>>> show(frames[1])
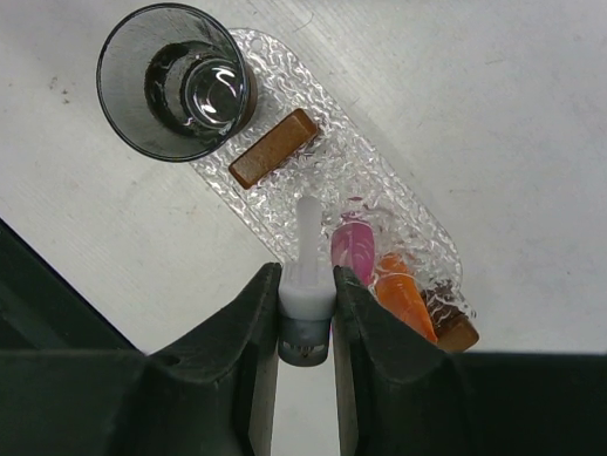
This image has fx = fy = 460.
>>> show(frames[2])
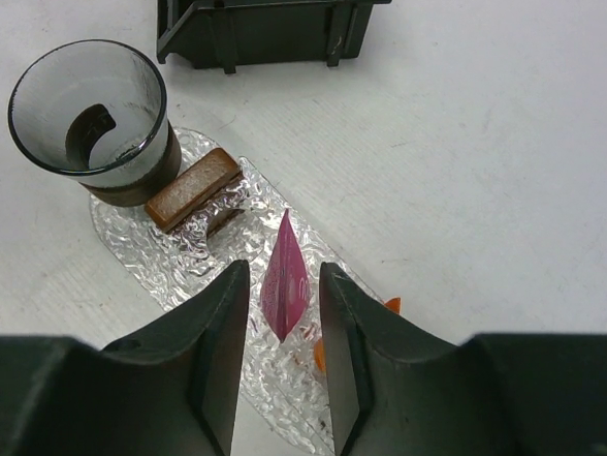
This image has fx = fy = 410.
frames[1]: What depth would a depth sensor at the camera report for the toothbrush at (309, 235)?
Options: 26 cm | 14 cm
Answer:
14 cm
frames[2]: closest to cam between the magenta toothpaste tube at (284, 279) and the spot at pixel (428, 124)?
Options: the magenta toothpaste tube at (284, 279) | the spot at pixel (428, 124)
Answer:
the magenta toothpaste tube at (284, 279)
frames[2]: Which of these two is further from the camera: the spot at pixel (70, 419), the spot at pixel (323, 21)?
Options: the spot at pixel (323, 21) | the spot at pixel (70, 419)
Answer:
the spot at pixel (323, 21)
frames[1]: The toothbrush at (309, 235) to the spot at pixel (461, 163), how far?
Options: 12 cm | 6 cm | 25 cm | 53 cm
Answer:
25 cm
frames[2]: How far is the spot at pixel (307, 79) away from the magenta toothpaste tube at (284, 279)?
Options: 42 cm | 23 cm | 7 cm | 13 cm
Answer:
23 cm
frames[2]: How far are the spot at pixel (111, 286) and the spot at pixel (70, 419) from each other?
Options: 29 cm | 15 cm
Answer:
29 cm
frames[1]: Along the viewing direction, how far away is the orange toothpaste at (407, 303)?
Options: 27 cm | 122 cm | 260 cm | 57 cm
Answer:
27 cm
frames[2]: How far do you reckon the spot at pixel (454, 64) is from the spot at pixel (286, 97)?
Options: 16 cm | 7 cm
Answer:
16 cm
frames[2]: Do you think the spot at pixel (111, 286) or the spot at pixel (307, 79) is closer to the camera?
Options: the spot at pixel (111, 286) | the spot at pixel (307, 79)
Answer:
the spot at pixel (111, 286)
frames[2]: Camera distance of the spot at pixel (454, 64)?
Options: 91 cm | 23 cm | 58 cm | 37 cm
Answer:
37 cm
